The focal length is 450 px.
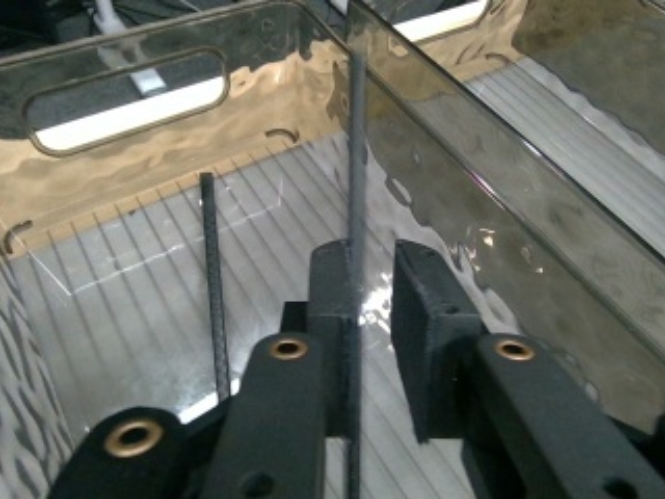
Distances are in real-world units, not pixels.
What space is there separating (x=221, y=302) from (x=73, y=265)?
0.224 ft

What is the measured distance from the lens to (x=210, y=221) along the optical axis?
0.217 metres

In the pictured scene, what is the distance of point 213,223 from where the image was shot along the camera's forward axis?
0.710ft

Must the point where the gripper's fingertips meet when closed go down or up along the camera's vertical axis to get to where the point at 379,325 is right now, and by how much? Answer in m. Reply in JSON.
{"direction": "down", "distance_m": 0.025}

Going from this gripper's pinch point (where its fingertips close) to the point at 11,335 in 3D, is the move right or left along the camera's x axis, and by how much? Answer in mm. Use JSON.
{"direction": "left", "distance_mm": 118}

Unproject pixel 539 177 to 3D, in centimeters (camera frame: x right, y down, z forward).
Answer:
(7.4, -2.6, 16.2)

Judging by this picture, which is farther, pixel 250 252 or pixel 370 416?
pixel 250 252

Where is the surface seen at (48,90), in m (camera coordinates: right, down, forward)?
(-0.109, -0.061, 0.172)

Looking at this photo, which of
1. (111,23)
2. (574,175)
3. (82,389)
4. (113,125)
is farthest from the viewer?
(111,23)

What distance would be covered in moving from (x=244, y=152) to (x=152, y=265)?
3.08 inches

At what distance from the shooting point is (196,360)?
0.594 ft

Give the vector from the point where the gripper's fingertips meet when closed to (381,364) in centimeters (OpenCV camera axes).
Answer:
(1.1, 4.0, 7.4)

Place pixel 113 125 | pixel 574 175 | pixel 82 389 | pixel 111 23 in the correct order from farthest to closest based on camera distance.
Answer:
pixel 111 23, pixel 574 175, pixel 113 125, pixel 82 389

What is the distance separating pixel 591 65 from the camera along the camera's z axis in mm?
285

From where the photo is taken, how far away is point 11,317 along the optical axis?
0.529 feet

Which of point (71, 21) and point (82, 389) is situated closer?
point (82, 389)

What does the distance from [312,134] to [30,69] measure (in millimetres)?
127

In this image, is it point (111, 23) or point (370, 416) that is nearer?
point (370, 416)

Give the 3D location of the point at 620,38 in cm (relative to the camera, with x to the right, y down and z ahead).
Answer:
(16.9, -12.4, 26.3)

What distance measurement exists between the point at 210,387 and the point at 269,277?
54mm

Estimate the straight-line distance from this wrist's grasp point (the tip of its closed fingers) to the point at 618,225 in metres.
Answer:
0.090

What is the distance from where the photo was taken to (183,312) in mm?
192

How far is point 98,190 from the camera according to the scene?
0.213 metres

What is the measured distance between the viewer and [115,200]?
21.8 centimetres

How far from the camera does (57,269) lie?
0.196 m

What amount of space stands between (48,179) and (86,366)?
0.086 m

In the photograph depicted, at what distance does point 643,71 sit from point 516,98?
0.230 ft
